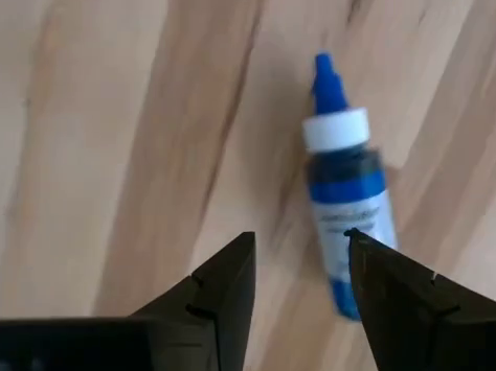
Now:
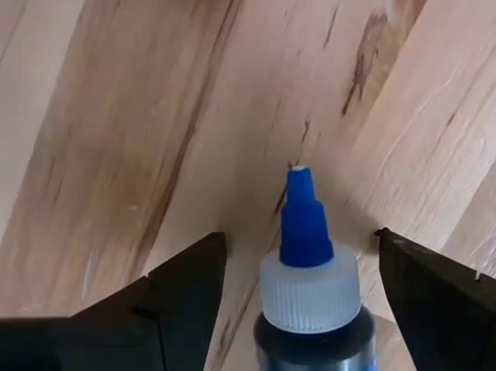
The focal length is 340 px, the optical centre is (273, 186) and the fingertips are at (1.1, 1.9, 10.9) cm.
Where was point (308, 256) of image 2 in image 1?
[333, 105]
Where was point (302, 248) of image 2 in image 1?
[330, 101]
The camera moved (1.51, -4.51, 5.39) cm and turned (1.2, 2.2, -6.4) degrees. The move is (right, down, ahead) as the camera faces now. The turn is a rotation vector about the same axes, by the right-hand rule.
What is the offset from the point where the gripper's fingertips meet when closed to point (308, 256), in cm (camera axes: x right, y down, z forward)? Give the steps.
Same point in image 1: (333, 105)
Lens distortion: small
Corrected for the turn = (333, 105) rotated by (-1.2, -2.2, 6.4) degrees = (328, 119)
Disparity in y = 119 - 256 = -137 px
Pixels from centre = 119 - 186 = -67 px
Depth = (focal length * move down - pixels from centre * move ahead) / disparity = (340 * (-4.51) - (-67) * 5.39) / (-137) = (-1533.4 - (-361.13)) / (-137) = -1172.27 / (-137) = 8.6 cm
Right of the camera = (x - centre x) * depth / focal length = (308 - 273) * 8.6 / 340 = 0.9 cm
Down from the camera = (y - centre y) * depth / focal length = (256 - 186) * 8.6 / 340 = 1.8 cm
From the fingertips = (right, down, depth) - fingertips = (0.9, 1.8, 8.6) - (1.1, 1.9, 10.9) = (-0.2, -0.1, -2.3) cm
Between the fingers? yes
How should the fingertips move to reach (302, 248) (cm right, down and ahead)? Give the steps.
Same point in image 1: (330, 101)
Lens distortion: small
Corrected for the turn = (330, 101) rotated by (-1.2, -2.2, 6.4) degrees = (325, 115)
Disparity in y = 115 - 248 = -133 px
Pixels from centre = 115 - 186 = -71 px
Depth = (focal length * move down - pixels from centre * move ahead) / disparity = (340 * (-4.51) - (-71) * 5.39) / (-133) = (-1533.4 - (-382.69)) / (-133) = -1150.71 / (-133) = 8.7 cm
Right of the camera = (x - centre x) * depth / focal length = (302 - 273) * 8.7 / 340 = 0.7 cm
Down from the camera = (y - centre y) * depth / focal length = (248 - 186) * 8.7 / 340 = 1.6 cm
From the fingertips = (right, down, depth) - fingertips = (0.7, 1.6, 8.7) - (1.1, 1.9, 10.9) = (-0.4, -0.3, -2.2) cm
Between the fingers? maybe
